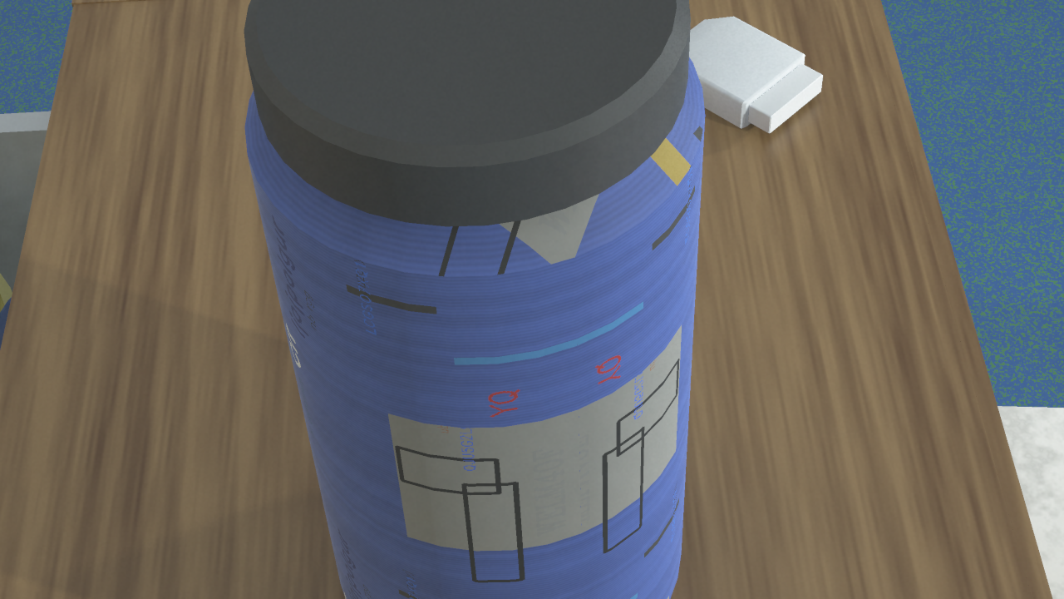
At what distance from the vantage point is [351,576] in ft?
1.037

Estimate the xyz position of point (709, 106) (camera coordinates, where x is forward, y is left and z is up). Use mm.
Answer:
(434, -45, 49)

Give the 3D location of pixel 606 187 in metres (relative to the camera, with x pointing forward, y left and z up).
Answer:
(0.234, -0.010, 0.015)

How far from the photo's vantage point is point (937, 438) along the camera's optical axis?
36.4cm

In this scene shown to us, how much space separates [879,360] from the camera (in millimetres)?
379

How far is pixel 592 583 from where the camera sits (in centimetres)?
29.9

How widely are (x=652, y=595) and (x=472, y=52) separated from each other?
0.127 m

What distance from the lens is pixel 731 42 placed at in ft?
1.440

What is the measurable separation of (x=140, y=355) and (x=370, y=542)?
114 mm

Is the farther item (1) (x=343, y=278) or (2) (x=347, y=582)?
(2) (x=347, y=582)

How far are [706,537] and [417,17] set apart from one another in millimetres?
150

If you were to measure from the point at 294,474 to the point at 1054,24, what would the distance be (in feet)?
5.992

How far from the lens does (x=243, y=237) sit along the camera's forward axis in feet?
1.350

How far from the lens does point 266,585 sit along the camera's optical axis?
0.346m

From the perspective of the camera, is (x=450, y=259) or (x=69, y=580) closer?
(x=450, y=259)

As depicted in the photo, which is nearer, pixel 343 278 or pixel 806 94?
pixel 343 278

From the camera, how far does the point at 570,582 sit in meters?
0.295

